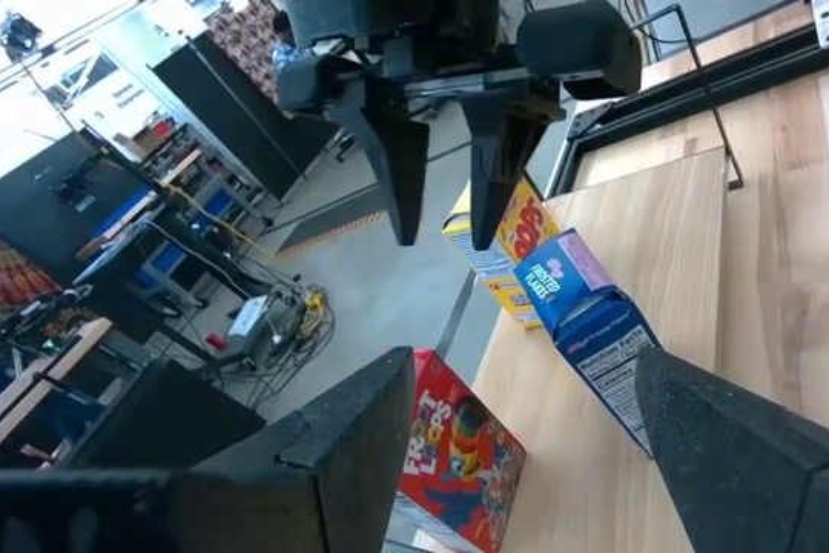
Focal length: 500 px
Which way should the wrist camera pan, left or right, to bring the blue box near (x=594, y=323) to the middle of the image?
right
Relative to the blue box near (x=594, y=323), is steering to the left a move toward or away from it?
away from
